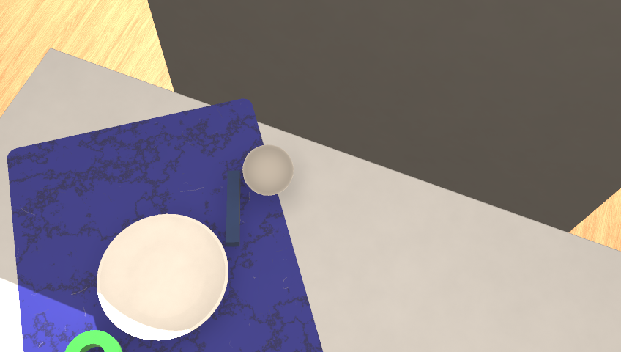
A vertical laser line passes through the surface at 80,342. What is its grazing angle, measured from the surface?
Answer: Approximately 90 deg.
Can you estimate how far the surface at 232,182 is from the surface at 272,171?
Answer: Approximately 71 millimetres.
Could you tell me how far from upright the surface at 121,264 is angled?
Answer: Approximately 66 deg.
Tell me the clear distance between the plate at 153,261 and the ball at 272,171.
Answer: Approximately 74 millimetres.
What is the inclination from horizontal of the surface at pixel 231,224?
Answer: Approximately 0 deg.
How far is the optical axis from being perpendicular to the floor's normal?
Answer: Approximately 64 deg.
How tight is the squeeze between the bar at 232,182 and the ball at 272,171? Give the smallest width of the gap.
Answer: Approximately 8 millimetres.
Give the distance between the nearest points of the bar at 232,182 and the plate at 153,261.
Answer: Approximately 6 millimetres.
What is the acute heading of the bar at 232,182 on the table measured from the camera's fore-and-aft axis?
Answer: Approximately 6 deg.
